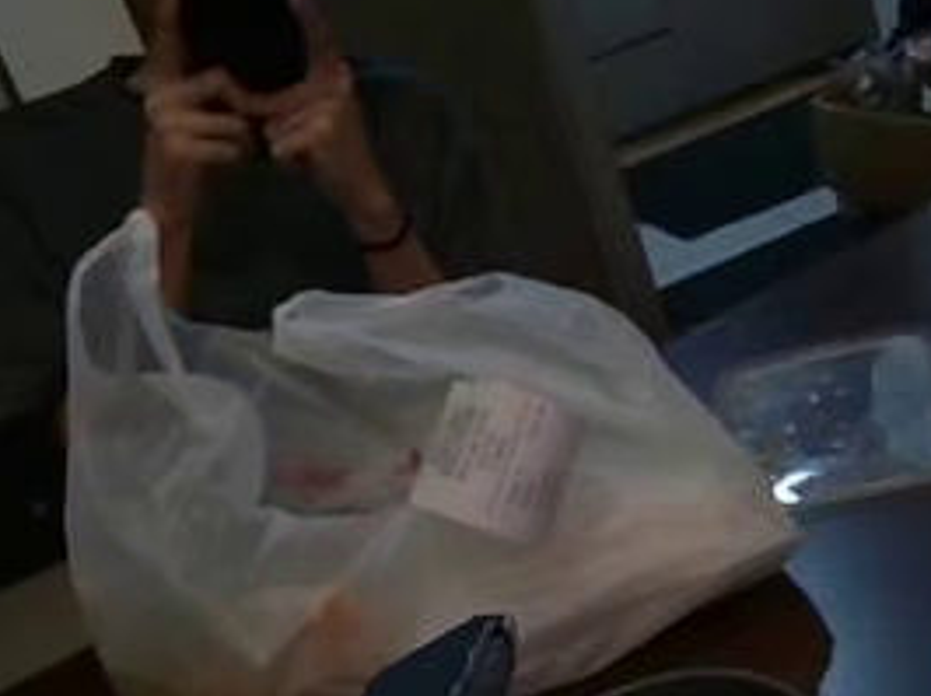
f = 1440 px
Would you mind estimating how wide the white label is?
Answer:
roughly 5.3 cm
